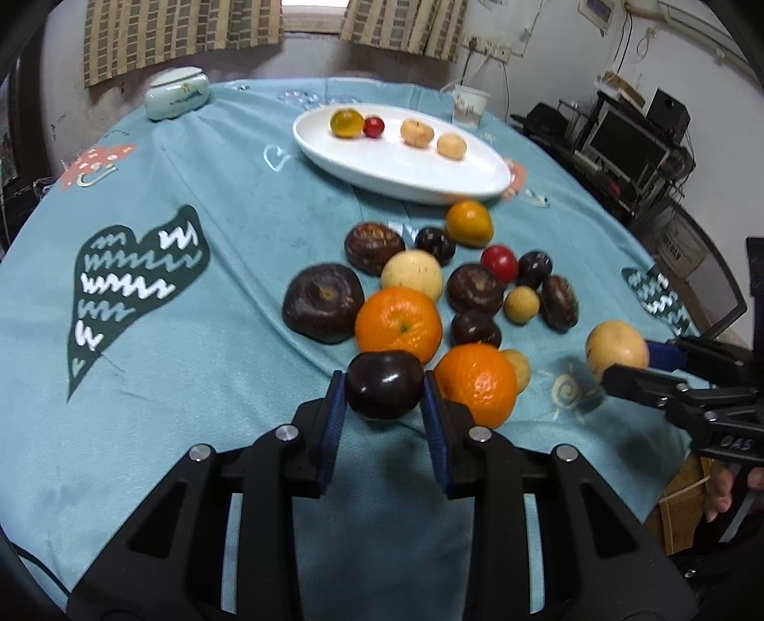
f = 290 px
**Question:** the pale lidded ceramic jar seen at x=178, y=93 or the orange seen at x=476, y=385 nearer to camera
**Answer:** orange

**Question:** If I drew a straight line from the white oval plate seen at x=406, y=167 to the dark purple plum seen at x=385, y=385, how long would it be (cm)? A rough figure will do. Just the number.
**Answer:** 26

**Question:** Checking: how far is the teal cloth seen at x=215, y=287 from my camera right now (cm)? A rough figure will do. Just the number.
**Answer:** 16

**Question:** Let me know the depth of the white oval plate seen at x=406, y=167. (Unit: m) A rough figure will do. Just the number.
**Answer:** 0.30

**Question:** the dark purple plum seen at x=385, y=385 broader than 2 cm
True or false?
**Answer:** True

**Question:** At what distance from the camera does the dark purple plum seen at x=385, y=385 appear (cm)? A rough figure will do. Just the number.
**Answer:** 11

